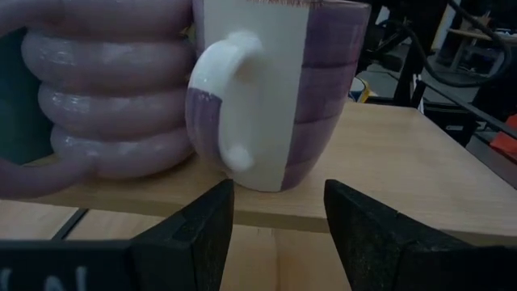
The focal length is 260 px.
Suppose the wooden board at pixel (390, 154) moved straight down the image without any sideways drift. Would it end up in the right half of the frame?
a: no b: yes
b: yes

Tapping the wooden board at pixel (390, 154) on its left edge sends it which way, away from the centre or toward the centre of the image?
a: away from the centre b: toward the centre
a: away from the centre

